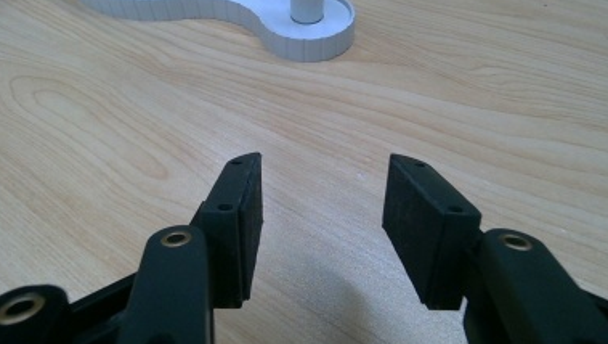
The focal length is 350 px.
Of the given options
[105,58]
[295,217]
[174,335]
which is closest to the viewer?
[174,335]

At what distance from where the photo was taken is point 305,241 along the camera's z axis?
0.137 meters

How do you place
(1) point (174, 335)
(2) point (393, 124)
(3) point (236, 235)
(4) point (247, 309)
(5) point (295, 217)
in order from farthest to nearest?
(2) point (393, 124)
(5) point (295, 217)
(4) point (247, 309)
(3) point (236, 235)
(1) point (174, 335)

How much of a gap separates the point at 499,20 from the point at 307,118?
16.2 centimetres

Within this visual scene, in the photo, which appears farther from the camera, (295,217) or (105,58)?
(105,58)

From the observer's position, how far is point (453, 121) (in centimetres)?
17.8

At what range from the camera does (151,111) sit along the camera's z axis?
0.180 metres

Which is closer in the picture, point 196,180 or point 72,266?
point 72,266

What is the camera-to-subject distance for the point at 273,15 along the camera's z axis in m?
0.210

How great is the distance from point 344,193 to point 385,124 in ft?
0.158

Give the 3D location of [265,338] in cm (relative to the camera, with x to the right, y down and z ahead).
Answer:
(-1.3, 5.5, 11.6)

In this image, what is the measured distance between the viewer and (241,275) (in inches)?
3.07

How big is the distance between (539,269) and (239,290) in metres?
0.059

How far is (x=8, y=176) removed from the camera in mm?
154

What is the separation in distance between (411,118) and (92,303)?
158 mm

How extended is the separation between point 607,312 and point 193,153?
0.150 meters

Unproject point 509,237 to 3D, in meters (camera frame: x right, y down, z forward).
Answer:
(0.041, 0.013, 0.071)

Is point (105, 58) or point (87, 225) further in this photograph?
point (105, 58)

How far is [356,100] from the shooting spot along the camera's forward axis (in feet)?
0.611

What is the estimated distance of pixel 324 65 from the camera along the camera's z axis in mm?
204

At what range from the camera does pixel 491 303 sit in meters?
0.065

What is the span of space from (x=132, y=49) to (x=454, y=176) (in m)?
0.199

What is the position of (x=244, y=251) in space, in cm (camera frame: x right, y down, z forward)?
(-1.3, 1.8, 7.7)
